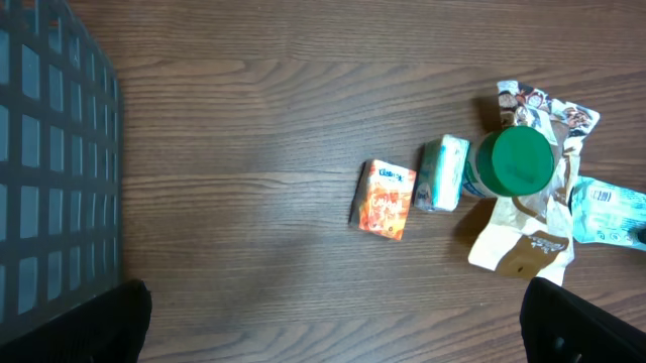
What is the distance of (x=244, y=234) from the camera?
0.340 meters

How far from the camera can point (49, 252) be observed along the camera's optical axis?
178mm

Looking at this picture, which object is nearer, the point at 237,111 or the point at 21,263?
the point at 21,263

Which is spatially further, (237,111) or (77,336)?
(237,111)

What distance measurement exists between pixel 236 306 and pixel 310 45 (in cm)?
29.0

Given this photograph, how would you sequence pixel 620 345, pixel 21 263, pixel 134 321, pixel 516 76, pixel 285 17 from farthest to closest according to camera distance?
pixel 516 76 > pixel 285 17 > pixel 21 263 > pixel 134 321 > pixel 620 345

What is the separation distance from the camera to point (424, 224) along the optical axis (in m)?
0.370

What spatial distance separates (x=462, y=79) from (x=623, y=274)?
316 millimetres

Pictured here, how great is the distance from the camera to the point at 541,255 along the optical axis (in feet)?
1.183

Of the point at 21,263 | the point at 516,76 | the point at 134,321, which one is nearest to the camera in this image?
the point at 134,321

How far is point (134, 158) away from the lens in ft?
1.078

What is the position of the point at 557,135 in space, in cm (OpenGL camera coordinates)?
(25.3, 5.1, -35.2)

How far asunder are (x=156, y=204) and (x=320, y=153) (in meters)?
0.175

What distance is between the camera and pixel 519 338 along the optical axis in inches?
14.88

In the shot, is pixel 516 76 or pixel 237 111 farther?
pixel 516 76

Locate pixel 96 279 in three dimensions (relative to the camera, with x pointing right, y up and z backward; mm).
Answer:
(-167, -71, -238)

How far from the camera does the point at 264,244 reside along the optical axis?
34.3cm

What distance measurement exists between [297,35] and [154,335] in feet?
1.134

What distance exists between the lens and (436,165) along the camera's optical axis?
1.074ft

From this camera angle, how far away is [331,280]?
1.149 ft

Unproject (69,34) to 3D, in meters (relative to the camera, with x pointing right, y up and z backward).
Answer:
(-0.162, 0.094, -0.206)

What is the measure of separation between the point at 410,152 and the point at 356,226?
0.357ft

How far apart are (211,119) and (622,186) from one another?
0.508 meters
